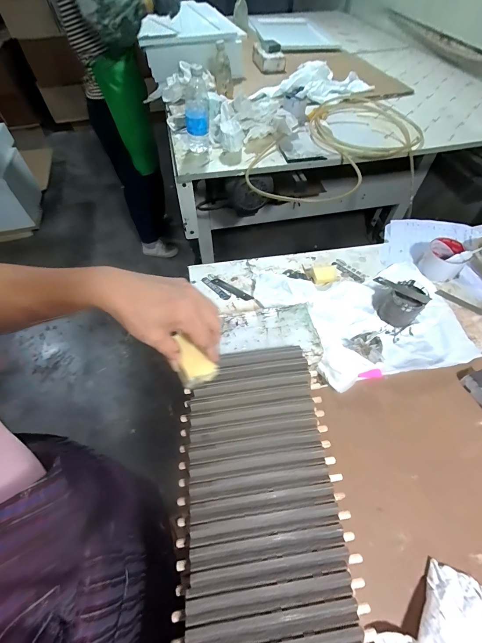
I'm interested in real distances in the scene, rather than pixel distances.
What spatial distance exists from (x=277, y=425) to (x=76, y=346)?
1682 millimetres

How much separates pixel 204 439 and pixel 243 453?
0.156 feet

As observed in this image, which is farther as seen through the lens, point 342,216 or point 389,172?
point 342,216

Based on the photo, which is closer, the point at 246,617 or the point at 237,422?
the point at 246,617

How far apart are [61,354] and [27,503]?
1.627 m

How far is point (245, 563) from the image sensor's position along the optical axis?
11.00 inches

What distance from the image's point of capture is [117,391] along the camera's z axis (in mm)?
1482

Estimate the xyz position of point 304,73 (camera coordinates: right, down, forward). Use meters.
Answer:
(0.251, -0.981, 1.151)

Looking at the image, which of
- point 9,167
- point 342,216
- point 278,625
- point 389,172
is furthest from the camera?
point 342,216

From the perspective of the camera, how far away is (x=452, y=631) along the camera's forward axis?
0.302 meters

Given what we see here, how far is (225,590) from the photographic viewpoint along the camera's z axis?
0.268 m

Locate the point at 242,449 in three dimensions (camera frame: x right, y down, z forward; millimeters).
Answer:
(1, 148, 338)

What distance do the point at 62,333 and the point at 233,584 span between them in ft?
5.761

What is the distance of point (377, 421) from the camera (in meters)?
0.456

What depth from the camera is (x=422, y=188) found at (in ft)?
5.635

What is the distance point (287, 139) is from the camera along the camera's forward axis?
3.147ft

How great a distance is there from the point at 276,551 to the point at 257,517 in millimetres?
34

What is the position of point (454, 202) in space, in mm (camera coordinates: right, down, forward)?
(1237, -690, 1683)

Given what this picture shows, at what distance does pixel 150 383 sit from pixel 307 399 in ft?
4.157

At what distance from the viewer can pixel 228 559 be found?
28.1 cm

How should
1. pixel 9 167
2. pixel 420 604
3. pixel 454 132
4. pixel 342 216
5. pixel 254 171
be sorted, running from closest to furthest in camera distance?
pixel 420 604
pixel 254 171
pixel 454 132
pixel 9 167
pixel 342 216

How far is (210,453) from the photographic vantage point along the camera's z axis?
13.10 inches

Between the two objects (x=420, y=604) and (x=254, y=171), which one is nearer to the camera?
(x=420, y=604)
